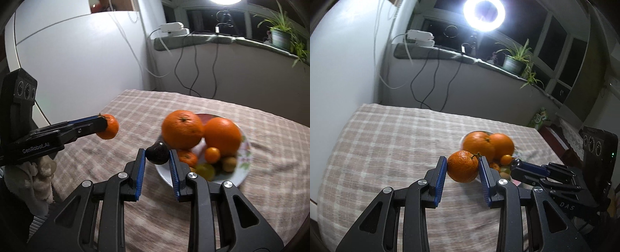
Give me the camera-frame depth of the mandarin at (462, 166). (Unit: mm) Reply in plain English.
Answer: I'd estimate 115 mm.
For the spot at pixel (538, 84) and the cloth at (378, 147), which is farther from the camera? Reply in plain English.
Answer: I'd go with the spot at pixel (538, 84).
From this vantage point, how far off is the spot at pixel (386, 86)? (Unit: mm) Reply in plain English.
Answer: Maybe 513 mm.
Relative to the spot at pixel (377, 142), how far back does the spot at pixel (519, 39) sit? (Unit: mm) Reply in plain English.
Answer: 898 mm farther.
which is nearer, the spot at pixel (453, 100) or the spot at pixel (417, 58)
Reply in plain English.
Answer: The spot at pixel (417, 58) is closer to the camera.
